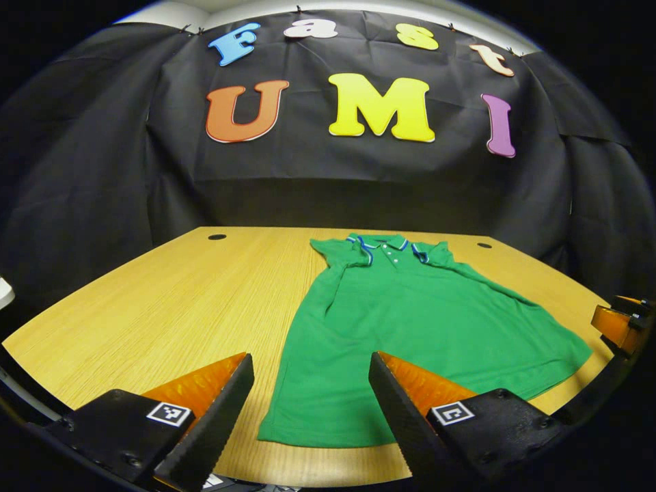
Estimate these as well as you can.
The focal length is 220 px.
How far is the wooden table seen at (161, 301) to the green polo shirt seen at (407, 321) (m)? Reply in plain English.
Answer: Roughly 0.366 metres in a straight line.
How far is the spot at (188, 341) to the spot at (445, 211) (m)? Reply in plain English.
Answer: Roughly 0.784 metres in a straight line.
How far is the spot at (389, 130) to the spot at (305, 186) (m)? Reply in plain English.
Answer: Roughly 0.344 metres in a straight line.
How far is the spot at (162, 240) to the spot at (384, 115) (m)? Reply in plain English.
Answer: Roughly 0.945 metres in a straight line.
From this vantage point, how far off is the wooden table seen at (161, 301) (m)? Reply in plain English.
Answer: The camera is 0.259 metres from the wooden table seen at (161, 301).
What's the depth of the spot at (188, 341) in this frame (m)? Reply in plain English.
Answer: Depth: 0.197 metres.
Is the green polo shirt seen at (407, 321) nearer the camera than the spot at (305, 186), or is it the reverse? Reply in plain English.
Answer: Pretty sure it's the green polo shirt seen at (407, 321).
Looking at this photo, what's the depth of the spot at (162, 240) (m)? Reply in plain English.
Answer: It's 0.683 metres away.
